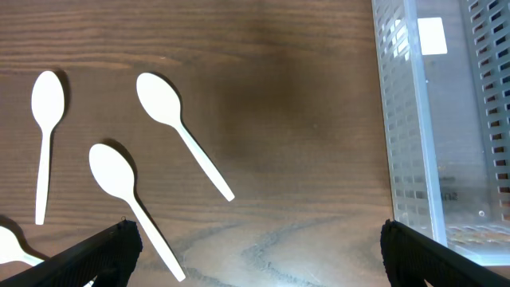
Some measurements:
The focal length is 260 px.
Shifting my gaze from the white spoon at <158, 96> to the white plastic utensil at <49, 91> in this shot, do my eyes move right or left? Left.
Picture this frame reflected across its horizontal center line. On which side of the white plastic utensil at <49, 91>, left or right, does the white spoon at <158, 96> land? Right.
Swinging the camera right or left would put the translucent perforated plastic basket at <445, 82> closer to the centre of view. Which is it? Right.
